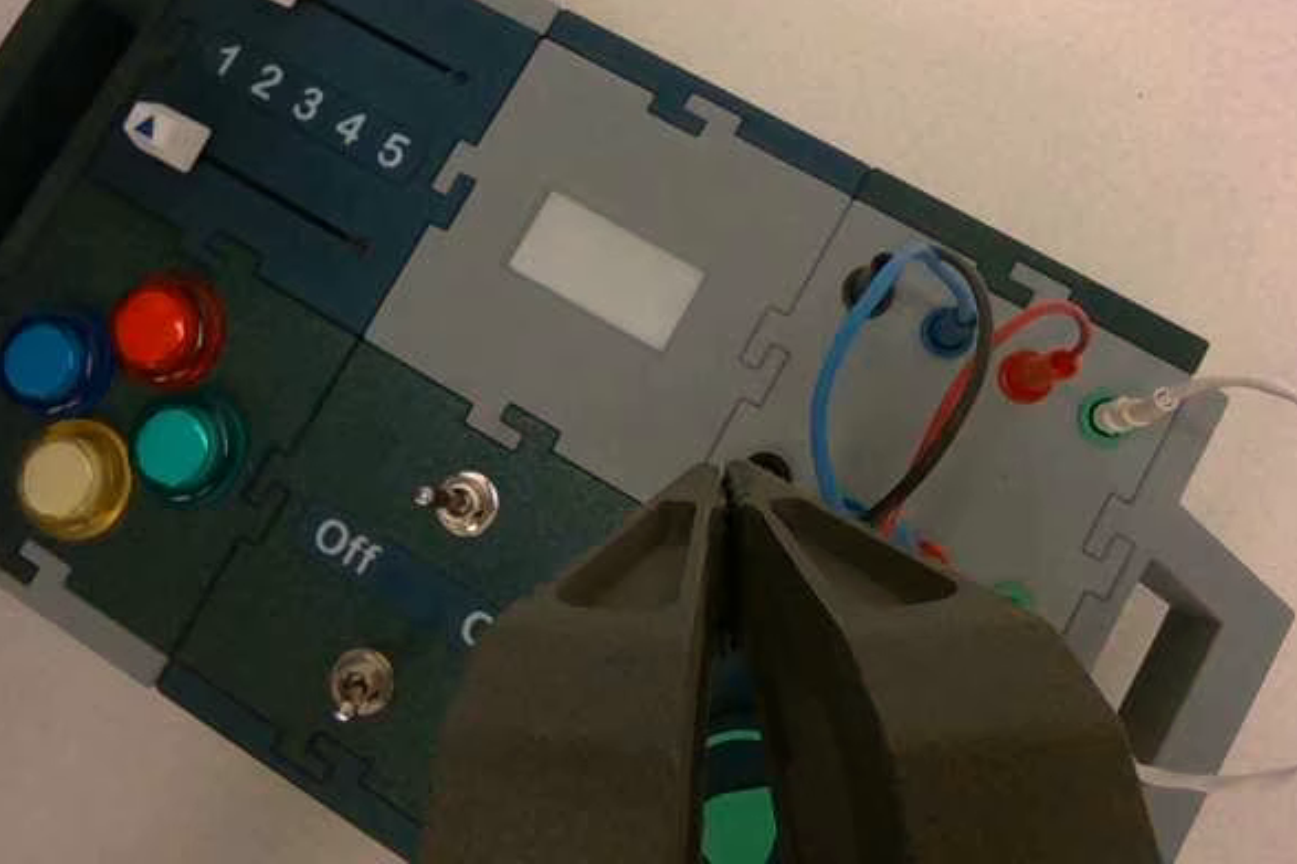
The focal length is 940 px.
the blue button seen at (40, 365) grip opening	0.022 m.
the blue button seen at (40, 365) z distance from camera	0.255 m.
